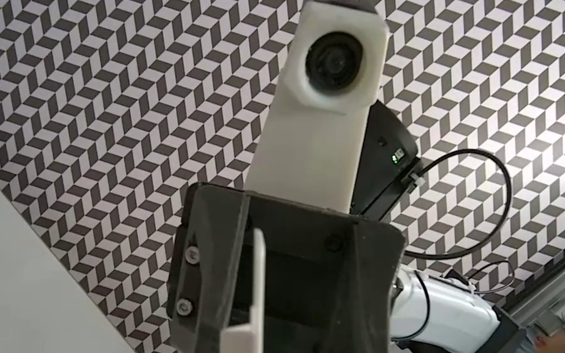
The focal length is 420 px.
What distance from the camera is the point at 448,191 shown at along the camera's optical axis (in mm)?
745

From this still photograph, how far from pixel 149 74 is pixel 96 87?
9.3cm

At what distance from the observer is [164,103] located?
703 millimetres

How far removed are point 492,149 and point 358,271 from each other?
66.6 centimetres

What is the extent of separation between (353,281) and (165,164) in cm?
59.2

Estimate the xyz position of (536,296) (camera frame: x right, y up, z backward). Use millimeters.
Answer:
(405, -187, -751)

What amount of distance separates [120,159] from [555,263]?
2.438 ft

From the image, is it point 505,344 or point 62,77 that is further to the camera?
point 62,77

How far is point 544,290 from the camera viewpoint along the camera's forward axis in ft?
2.463

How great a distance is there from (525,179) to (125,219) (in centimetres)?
66.3

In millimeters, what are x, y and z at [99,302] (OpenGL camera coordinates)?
(-326, -213, -695)

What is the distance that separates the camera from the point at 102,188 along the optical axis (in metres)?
0.694

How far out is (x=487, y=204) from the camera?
29.65 inches

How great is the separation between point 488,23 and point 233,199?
69.9 centimetres

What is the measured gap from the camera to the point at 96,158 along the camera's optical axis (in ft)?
2.270

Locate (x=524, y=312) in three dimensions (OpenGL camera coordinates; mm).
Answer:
(388, -212, -750)

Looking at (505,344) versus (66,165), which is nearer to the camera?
(505,344)

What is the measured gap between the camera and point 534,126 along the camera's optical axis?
757mm

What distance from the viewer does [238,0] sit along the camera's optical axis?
2.325 feet

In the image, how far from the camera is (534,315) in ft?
2.465
